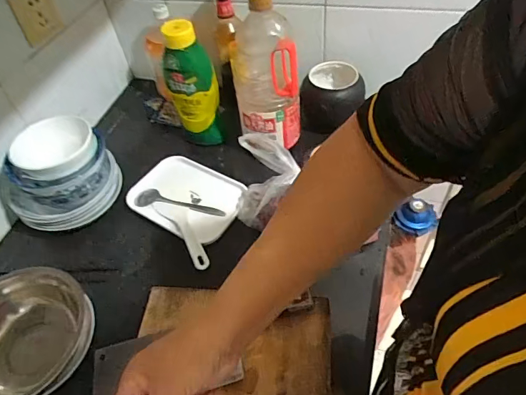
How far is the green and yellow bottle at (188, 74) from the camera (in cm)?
72.7
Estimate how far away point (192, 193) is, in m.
0.691
